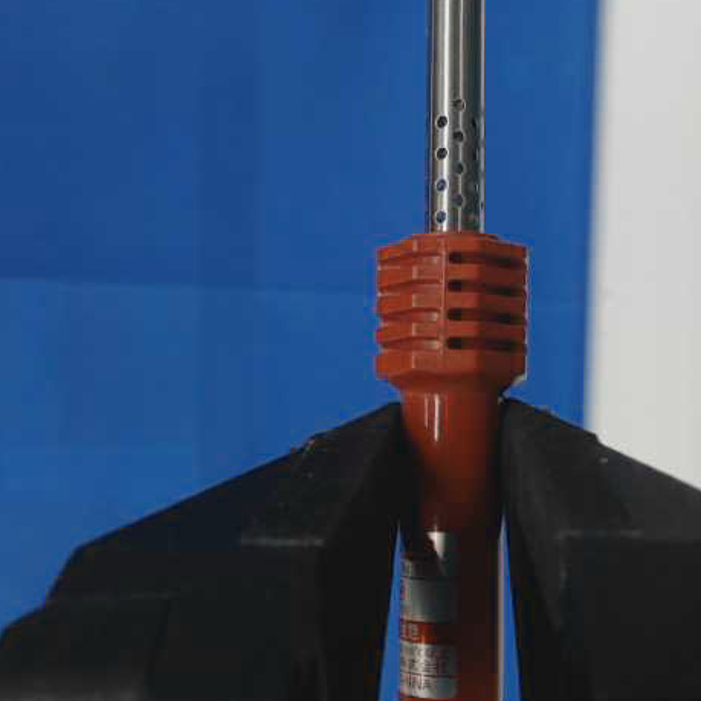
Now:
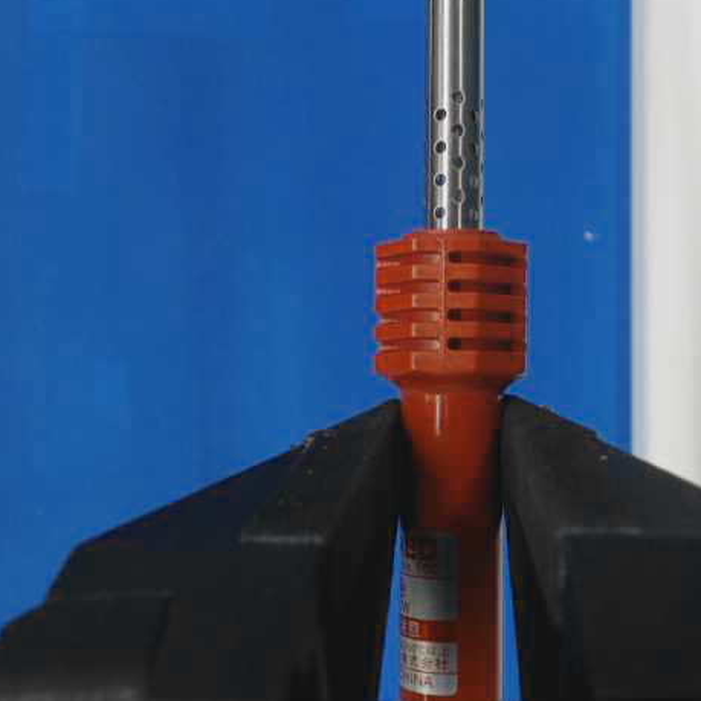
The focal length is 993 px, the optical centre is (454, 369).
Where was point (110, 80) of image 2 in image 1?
out of view
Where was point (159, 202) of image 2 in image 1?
out of view
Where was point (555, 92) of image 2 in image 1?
out of view
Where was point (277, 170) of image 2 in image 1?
out of view
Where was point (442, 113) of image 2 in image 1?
moved
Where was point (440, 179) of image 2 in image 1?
moved
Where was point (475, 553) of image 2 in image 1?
moved
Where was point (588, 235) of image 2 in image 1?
out of view
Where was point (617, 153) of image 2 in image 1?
out of view
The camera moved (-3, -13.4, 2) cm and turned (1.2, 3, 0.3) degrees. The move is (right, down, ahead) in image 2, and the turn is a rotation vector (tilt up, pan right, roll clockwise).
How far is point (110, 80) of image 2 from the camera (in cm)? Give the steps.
Match in image 1: out of view, so can't triangulate
Depth ≈ 29.7 cm
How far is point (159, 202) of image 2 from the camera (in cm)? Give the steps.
Match in image 1: out of view, so can't triangulate
Depth ≈ 29.7 cm
